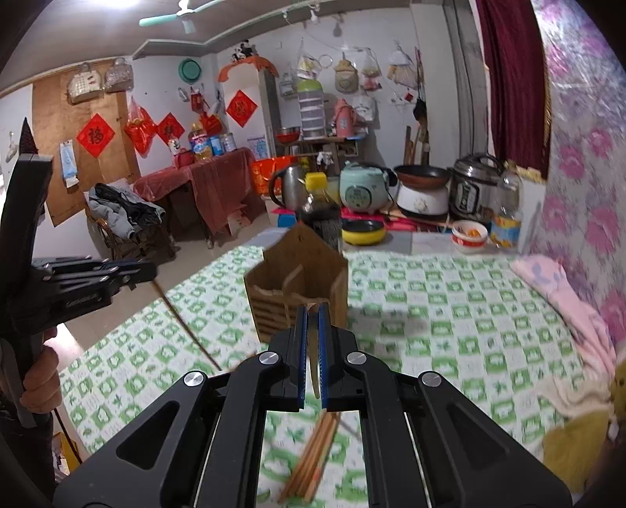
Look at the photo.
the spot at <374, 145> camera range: 2.29 meters
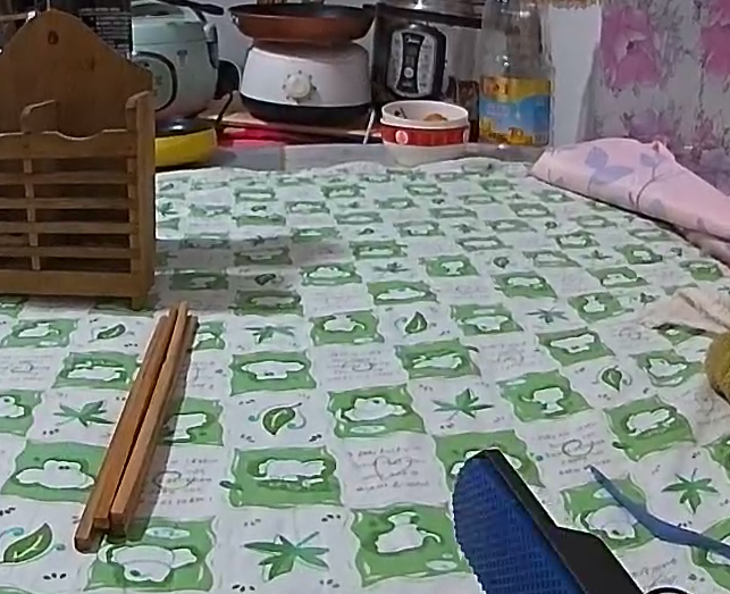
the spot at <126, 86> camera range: 0.45 meters
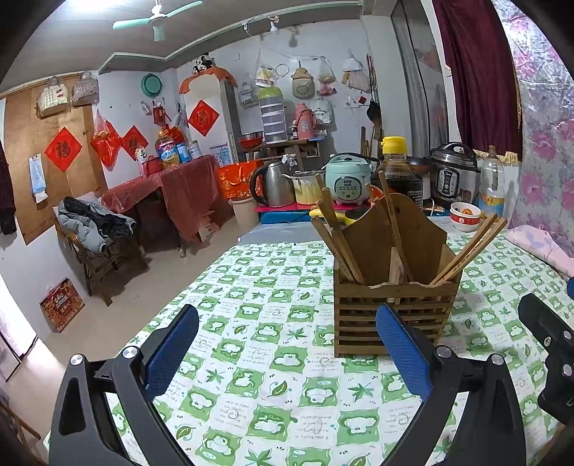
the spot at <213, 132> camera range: 2.12 meters
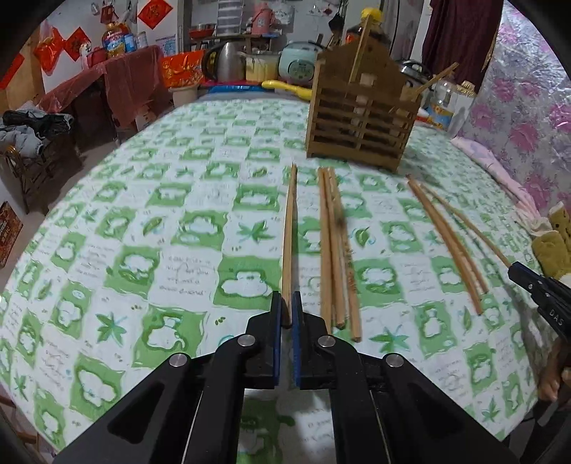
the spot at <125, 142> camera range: 0.31 meters
